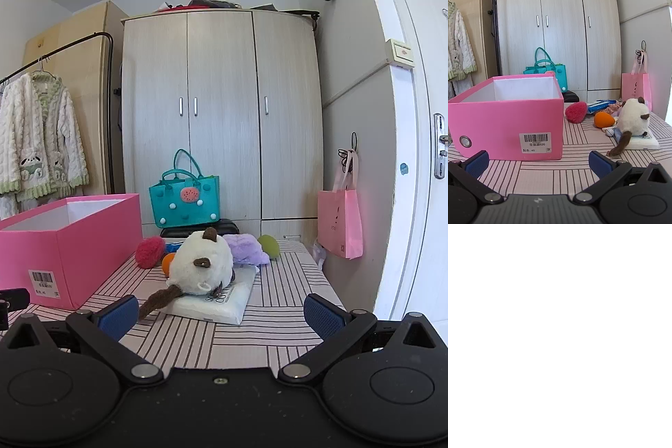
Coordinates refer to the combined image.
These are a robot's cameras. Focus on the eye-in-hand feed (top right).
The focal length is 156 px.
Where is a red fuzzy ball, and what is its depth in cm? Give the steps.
Location: (576, 112)
Edge pixels: (574, 102), (579, 123)
Apparent size = sqrt((579 - 574)^2 + (123 - 102)^2) = 22 px
Actual size: about 5.5 cm
Distance from the camera = focal length * actual size / apparent size = 156 * 5.5 / 22 = 39.0 cm
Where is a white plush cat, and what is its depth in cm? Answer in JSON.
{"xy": [632, 120], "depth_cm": 26.1}
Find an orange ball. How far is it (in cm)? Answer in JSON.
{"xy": [603, 119], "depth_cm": 34.5}
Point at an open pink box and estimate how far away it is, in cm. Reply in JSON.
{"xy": [505, 125], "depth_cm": 23.6}
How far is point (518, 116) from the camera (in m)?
0.229
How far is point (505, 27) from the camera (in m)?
1.078
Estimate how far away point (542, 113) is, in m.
0.226
